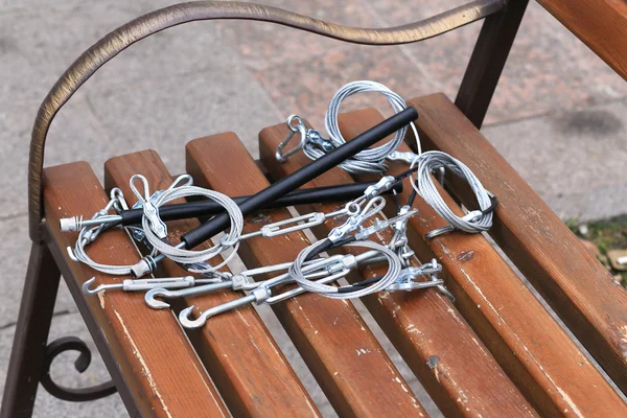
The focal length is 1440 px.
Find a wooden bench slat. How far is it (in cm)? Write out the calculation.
Pixel: (422, 324)
Edge pixels: (261, 132), (497, 414)
Size in the image = √((497 - 261)² + (414 - 132)²) = 368 px
Real size ≈ 33.9 cm
Distance = focal length · real size / size in the image = 1440 · 33.9 / 368 = 132.7 cm
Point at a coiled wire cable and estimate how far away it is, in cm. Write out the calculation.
Pixel: (366, 155)
Edge pixels: (340, 166), (394, 92)
Size in the image = √((394 - 340)² + (166 - 92)²) = 92 px
Real size ≈ 9.6 cm
Distance = focal length · real size / size in the image = 1440 · 9.6 / 92 = 150.3 cm
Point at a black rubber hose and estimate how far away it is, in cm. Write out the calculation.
Pixel: (302, 176)
Edge pixels: (185, 242), (415, 111)
Size in the image = √((415 - 185)² + (242 - 111)²) = 265 px
Real size ≈ 26.2 cm
Distance = focal length · real size / size in the image = 1440 · 26.2 / 265 = 142.4 cm
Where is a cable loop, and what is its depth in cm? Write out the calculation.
Pixel: (333, 289)
Edge pixels: (289, 275), (400, 270)
Size in the image = √((400 - 289)² + (275 - 270)²) = 111 px
Real size ≈ 10.3 cm
Distance = focal length · real size / size in the image = 1440 · 10.3 / 111 = 133.6 cm
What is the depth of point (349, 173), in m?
1.51
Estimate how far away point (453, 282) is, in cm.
139.9
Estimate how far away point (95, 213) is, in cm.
141.1
